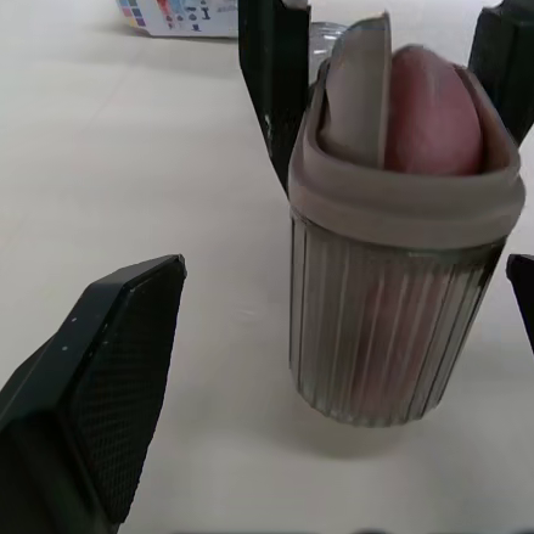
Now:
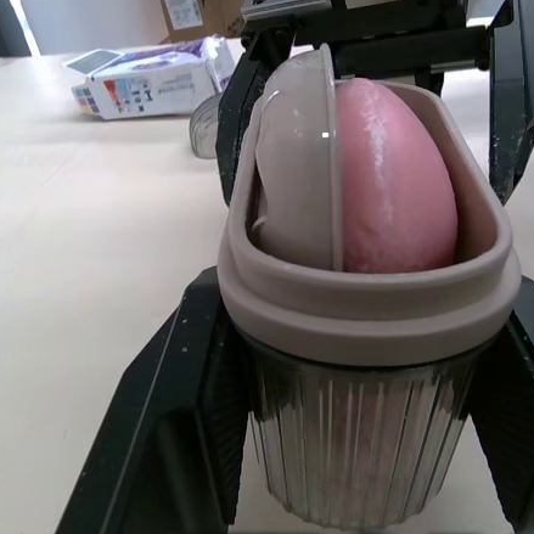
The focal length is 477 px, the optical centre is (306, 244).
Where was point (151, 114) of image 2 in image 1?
[207, 36]
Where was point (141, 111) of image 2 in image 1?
[196, 30]
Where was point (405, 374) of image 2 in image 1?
on the gripper
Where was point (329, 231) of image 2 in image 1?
moved
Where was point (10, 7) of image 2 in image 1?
out of view
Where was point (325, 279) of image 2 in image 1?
moved
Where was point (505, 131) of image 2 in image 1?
moved
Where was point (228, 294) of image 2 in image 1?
on the gripper
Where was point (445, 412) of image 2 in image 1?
on the gripper
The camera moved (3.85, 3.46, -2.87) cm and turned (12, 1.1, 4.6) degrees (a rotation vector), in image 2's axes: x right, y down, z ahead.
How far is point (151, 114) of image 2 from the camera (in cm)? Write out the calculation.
Same point in image 1: (207, 36)
Lens distortion: small
Without the rotation = (207, 36) rotated by (-12, -1.1, -4.6) degrees = (192, 154)
Disparity in x = 192 - 151 = 41 px
Pixels from centre = 192 - 306 = -114 px
Depth = (focal length * move right - pixels from centre * move ahead) / disparity = (477 * 3.85 - (-114) * (-2.87)) / 41 = (1836.45 - 327.18) / 41 = 1509.27 / 41 = 36.8 cm
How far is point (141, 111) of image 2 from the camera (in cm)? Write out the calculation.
Same point in image 1: (196, 30)
Lens distortion: small
Without the rotation = (196, 30) rotated by (-12, -1.1, -4.6) degrees = (182, 149)
Disparity in x = 182 - 141 = 41 px
Pixels from centre = 182 - 306 = -124 px
Depth = (focal length * move right - pixels from centre * move ahead) / disparity = (477 * 3.85 - (-124) * (-2.87)) / 41 = (1836.45 - 355.88) / 41 = 1480.57 / 41 = 36.1 cm
